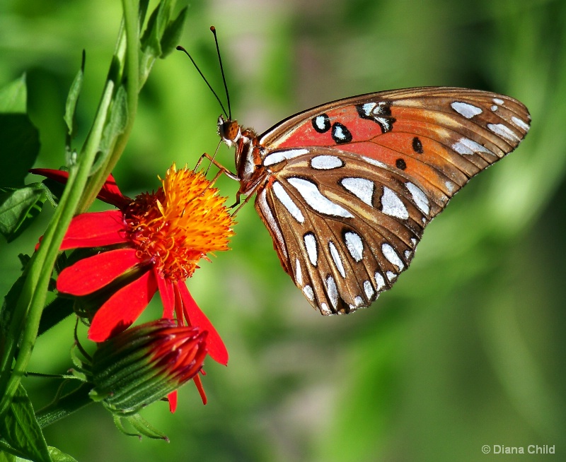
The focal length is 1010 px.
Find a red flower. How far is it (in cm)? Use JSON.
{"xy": [148, 251], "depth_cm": 14.0}
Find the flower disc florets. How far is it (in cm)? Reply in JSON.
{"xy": [178, 223], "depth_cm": 14.7}
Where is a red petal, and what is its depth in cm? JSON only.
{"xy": [104, 193], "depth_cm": 14.3}
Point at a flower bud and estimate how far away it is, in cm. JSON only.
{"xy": [146, 364], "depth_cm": 12.3}
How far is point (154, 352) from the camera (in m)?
0.123
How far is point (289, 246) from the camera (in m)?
0.186
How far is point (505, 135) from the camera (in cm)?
17.9
